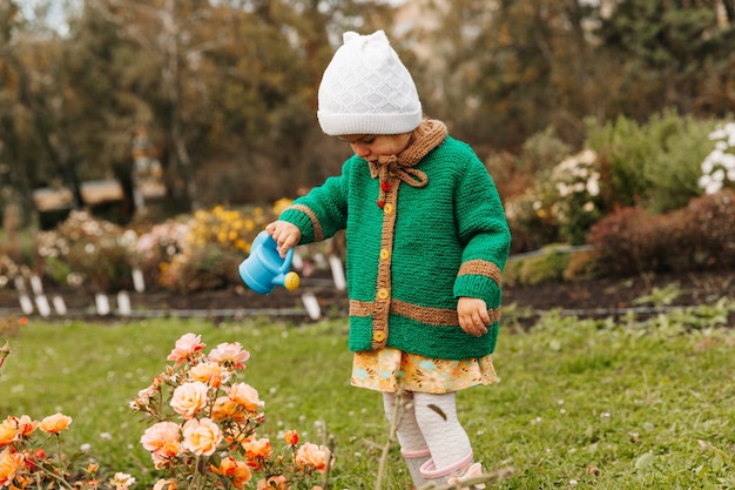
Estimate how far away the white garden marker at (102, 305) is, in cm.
905.5
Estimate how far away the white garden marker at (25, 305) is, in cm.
1065.2
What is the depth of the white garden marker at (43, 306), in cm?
998.4
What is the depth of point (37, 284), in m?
10.328
